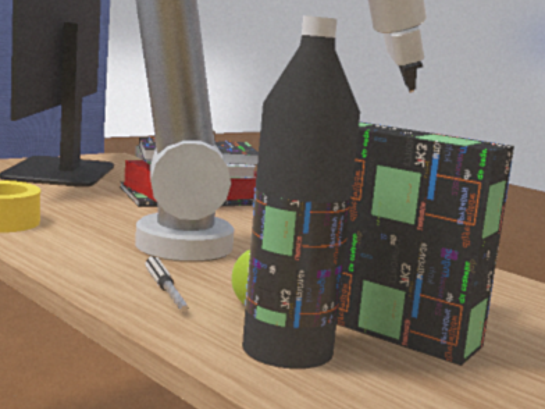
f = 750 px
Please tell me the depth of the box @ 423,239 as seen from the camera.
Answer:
Approximately 71.8 cm.
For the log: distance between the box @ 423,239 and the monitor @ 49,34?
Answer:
Approximately 81.1 cm.
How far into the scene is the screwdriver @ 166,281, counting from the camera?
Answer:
Approximately 83.3 cm.
